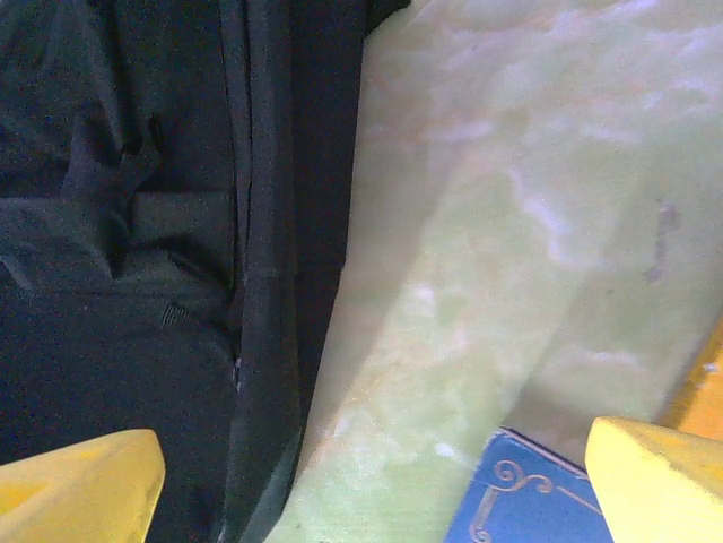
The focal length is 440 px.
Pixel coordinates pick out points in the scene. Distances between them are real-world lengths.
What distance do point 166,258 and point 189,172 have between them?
0.157 feet

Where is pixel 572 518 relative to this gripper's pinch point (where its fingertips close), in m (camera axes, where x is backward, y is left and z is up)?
(-0.042, -0.062, -0.040)

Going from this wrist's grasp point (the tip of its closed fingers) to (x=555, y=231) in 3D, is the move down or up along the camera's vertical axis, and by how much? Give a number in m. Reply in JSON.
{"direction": "up", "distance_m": 0.052}

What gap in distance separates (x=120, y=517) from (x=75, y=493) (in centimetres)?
1.5

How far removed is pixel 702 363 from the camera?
134 mm

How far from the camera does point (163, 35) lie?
0.237m

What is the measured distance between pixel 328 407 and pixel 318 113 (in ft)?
0.427

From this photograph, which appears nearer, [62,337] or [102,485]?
[102,485]

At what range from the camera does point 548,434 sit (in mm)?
158

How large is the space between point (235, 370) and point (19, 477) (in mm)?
156

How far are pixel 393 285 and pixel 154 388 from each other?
15.2 cm

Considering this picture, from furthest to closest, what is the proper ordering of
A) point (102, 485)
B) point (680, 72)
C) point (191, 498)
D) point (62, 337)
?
1. point (62, 337)
2. point (191, 498)
3. point (680, 72)
4. point (102, 485)

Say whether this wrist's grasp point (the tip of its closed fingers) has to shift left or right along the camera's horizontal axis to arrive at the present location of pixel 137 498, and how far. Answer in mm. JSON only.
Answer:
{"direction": "left", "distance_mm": 46}

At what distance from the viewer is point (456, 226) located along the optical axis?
0.180 meters

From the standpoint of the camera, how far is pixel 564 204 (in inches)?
6.36

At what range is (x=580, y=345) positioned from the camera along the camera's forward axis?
155mm

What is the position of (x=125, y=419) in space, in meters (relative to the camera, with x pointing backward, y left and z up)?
(-0.248, 0.136, -0.084)

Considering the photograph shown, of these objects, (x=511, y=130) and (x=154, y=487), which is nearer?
(x=154, y=487)

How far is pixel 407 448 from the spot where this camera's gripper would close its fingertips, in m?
0.098

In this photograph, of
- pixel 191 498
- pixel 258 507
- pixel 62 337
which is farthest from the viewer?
pixel 62 337

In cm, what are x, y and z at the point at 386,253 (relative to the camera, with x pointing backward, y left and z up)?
(-19.4, -1.0, 0.8)

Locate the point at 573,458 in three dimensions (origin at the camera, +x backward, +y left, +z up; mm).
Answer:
(-154, -73, -66)

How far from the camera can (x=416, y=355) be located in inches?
7.23

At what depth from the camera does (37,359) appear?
10.57 inches

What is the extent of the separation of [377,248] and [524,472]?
0.104 metres

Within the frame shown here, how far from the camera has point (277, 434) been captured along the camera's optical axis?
0.166m

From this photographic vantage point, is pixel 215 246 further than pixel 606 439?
Yes
